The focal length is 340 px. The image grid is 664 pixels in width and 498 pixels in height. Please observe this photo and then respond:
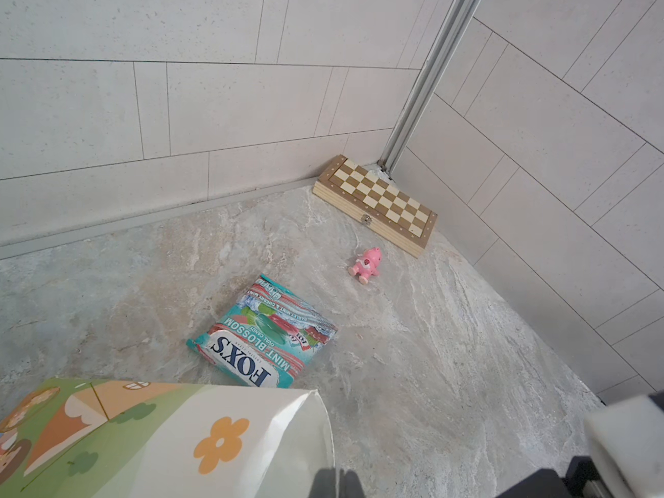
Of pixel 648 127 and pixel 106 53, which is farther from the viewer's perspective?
pixel 648 127

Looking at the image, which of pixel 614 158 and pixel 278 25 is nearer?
pixel 278 25

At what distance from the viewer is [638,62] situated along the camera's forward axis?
53.2 centimetres

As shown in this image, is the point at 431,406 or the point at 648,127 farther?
the point at 648,127

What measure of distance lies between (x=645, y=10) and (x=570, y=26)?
0.089 m

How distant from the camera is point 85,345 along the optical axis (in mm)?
376

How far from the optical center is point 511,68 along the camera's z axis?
2.141ft

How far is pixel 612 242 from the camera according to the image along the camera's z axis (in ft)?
1.948

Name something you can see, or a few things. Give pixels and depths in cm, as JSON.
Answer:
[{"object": "teal-red packet", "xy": [265, 329], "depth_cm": 44.1}]

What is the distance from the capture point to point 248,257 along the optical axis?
536 millimetres

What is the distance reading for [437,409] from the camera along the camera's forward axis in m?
0.470

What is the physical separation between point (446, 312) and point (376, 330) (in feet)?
0.515

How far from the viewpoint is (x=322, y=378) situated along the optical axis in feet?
1.458

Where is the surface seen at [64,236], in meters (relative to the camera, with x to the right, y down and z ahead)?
(-0.355, -0.014, 0.455)

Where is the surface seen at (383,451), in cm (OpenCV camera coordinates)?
(6.5, 24.1, 40.7)

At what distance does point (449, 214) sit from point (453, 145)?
0.141 m

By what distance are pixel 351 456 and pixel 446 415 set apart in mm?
161

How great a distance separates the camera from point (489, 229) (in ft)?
2.444
